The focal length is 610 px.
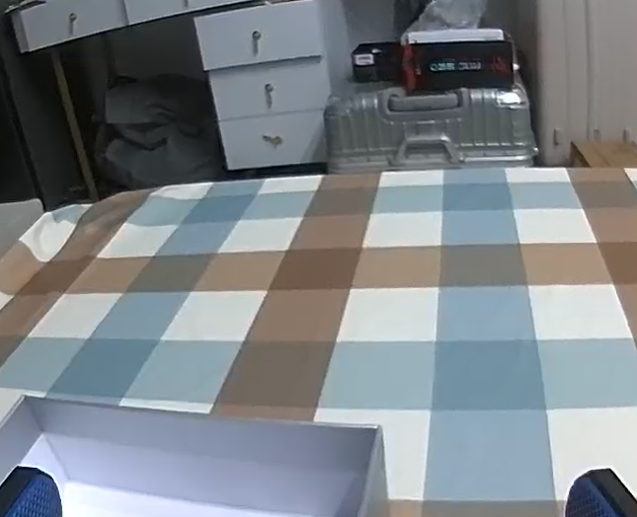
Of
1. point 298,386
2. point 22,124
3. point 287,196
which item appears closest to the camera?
point 298,386

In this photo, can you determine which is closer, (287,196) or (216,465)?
(216,465)

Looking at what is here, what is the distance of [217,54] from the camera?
1555mm

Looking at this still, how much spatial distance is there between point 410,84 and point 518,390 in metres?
1.063

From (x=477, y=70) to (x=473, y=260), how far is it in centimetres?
91.6

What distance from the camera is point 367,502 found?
0.201 metres

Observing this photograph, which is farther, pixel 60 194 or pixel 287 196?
pixel 60 194

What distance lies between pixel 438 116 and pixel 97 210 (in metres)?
0.853

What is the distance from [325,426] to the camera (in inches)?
9.19

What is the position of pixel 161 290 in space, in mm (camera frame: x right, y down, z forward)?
(-126, 25, 478)

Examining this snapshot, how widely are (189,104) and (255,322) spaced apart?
62.20 inches

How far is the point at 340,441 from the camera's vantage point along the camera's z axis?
235mm

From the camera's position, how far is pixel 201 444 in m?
0.256

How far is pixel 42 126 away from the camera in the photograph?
1854 mm

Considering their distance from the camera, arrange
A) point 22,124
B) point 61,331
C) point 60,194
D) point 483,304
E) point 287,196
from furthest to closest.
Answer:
point 60,194 > point 22,124 > point 287,196 > point 61,331 > point 483,304

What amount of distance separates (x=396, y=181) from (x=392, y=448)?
1.157 feet

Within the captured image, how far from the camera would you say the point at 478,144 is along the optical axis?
4.211 feet

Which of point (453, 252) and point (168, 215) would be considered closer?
point (453, 252)

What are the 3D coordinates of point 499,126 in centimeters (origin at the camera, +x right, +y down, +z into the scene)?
(38.7, -28.7, 125.2)

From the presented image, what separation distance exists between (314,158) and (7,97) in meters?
1.002

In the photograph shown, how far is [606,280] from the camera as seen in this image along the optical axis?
15.76 inches

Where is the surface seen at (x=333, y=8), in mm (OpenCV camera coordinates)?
(41, -710, 1624)

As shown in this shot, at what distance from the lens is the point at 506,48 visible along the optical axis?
1.198 meters
